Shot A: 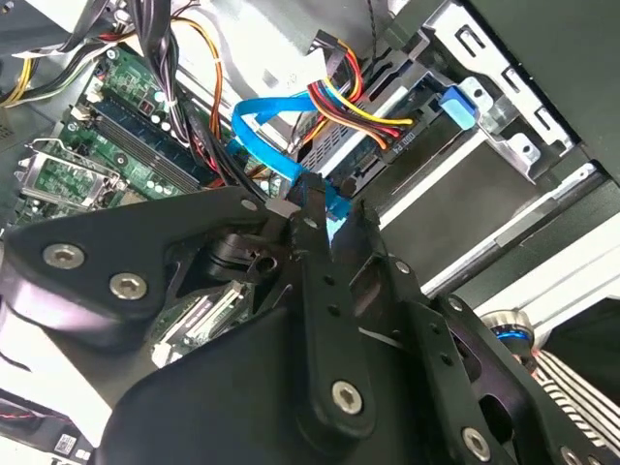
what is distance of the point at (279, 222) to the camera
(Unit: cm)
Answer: About 11.8 cm
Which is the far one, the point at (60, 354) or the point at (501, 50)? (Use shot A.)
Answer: The point at (501, 50)
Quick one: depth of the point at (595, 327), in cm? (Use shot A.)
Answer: About 52.2 cm
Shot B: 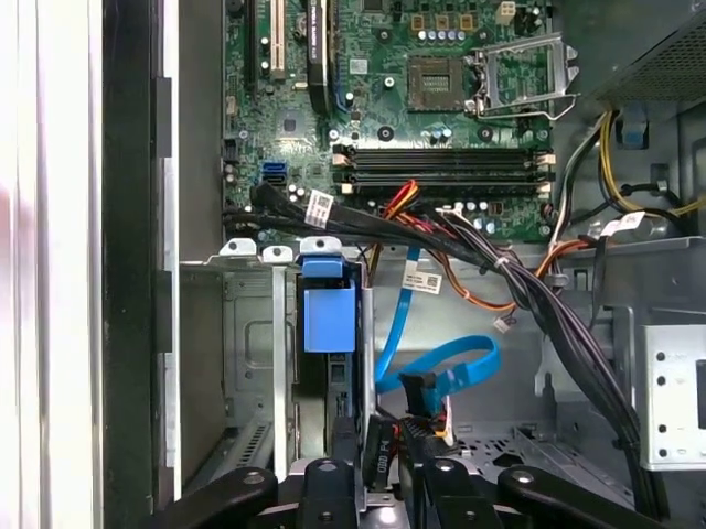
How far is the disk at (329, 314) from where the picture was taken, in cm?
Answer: About 18.4 cm
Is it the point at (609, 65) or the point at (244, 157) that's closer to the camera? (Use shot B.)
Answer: The point at (609, 65)
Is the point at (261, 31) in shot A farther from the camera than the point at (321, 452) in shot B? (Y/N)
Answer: Y
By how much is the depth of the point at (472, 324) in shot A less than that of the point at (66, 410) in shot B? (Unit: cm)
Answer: 22.9 cm
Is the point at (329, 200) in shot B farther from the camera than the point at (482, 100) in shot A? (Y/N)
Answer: Y
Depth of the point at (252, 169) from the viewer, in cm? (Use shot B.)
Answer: About 32.5 cm
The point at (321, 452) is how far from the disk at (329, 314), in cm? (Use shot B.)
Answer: About 6.0 cm
